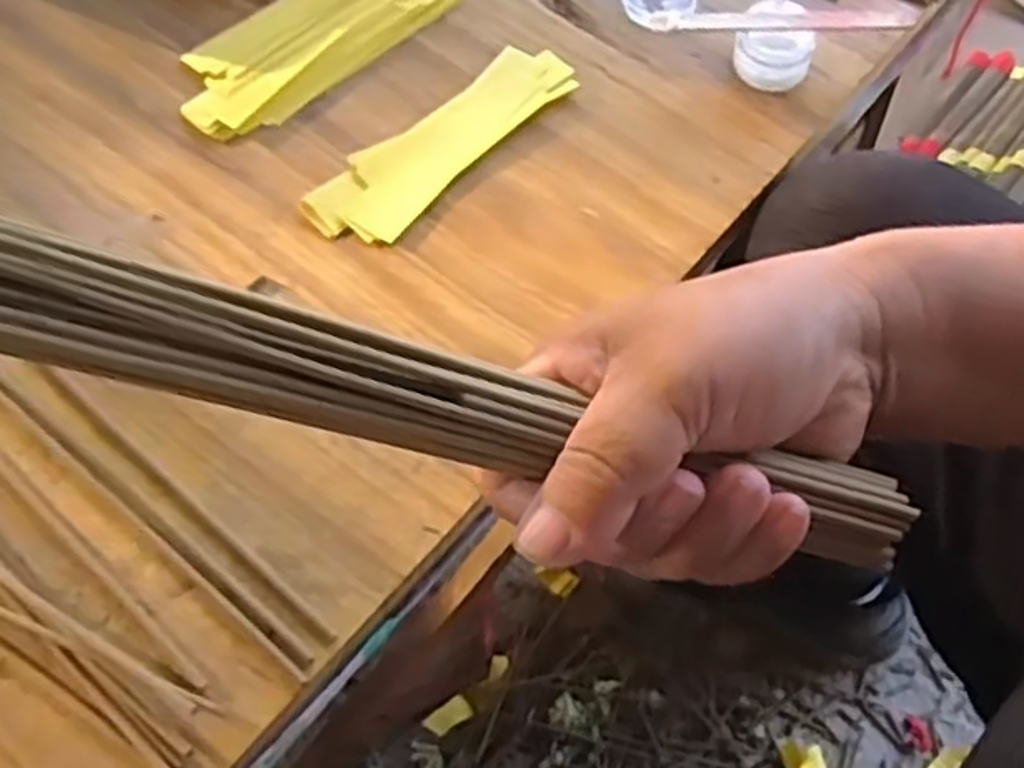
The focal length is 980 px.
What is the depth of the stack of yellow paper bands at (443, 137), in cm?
44.3
